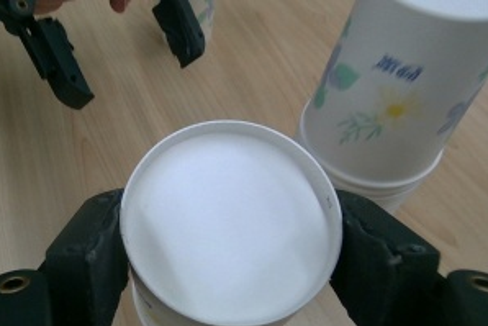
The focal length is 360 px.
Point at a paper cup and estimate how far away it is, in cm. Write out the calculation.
Location: (231, 215)
Endpoints: (141, 162), (297, 310)
Size in the image = √((297 - 141)² + (310 - 162)²) = 215 px
Real size ≈ 4.7 cm
Depth = focal length × real size / size in the image = 360 × 4.7 / 215 = 7.9 cm
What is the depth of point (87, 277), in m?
0.07
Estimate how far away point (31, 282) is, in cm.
6.4
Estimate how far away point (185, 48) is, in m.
0.22
